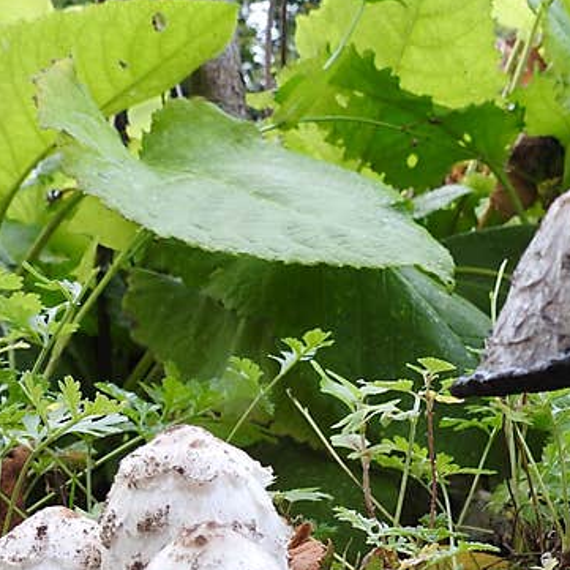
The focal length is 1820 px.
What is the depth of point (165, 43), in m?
0.641
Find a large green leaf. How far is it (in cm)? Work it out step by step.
Pixel: (231, 187)
Opposite edges: (41, 120), (452, 262)
Size in the image = √((452 − 41)² + (262 − 120)²) = 435 px
Real size ≈ 13.9 cm
Depth = focal length × real size ÷ size in the image = 1820 × 13.9 ÷ 435 = 58.2 cm
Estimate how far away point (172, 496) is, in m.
0.431
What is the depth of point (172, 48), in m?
0.645
